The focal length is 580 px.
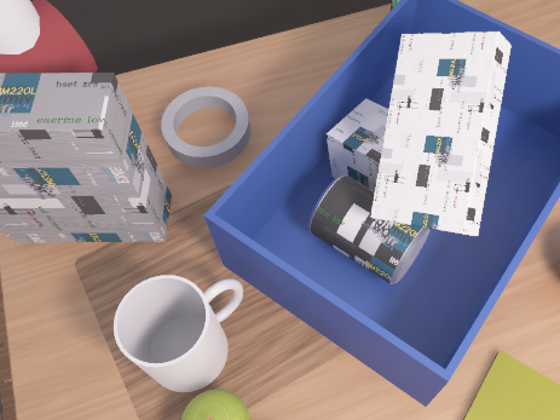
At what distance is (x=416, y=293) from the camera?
2.020ft

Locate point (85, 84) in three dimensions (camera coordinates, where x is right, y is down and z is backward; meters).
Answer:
(-0.162, -0.106, -0.507)

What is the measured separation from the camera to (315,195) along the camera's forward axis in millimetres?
681

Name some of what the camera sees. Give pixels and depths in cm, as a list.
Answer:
- mug [174, 328]: 61.7 cm
- box [442, 130]: 51.0 cm

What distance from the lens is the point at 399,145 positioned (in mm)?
535

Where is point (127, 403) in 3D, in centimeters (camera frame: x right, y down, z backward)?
(-14.9, 19.1, -58.9)

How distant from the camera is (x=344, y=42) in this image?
79.5 cm

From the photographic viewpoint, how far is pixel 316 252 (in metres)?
0.647

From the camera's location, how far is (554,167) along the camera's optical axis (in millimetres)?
676

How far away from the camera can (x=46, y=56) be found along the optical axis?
572 millimetres

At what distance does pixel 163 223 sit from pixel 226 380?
188 millimetres

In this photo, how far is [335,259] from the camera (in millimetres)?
641
